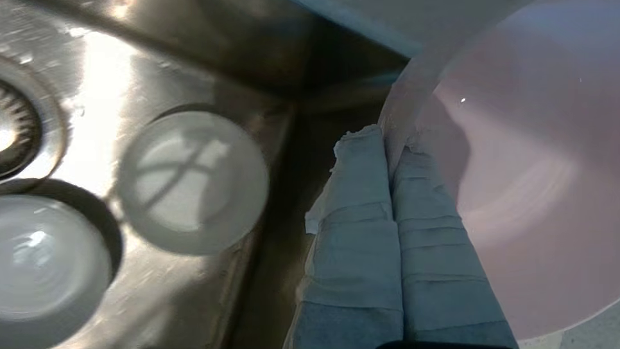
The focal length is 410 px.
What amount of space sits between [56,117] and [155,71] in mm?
89

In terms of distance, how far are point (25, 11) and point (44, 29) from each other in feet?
0.059

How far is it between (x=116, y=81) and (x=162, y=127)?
0.055m

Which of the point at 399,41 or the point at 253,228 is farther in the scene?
the point at 253,228

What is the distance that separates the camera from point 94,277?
376 mm

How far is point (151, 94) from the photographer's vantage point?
388 mm

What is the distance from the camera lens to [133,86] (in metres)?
0.383

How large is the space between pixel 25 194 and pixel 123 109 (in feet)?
0.340

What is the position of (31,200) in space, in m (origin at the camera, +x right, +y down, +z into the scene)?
(-0.230, 0.022, 0.360)

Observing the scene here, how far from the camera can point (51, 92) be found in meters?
0.361

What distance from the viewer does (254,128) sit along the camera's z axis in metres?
0.419

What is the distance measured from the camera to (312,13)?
234mm

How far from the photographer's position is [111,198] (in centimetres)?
38.2

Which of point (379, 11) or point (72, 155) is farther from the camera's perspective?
point (72, 155)

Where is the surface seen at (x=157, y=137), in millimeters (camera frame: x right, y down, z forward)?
(-139, -34, 390)

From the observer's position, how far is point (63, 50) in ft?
1.190
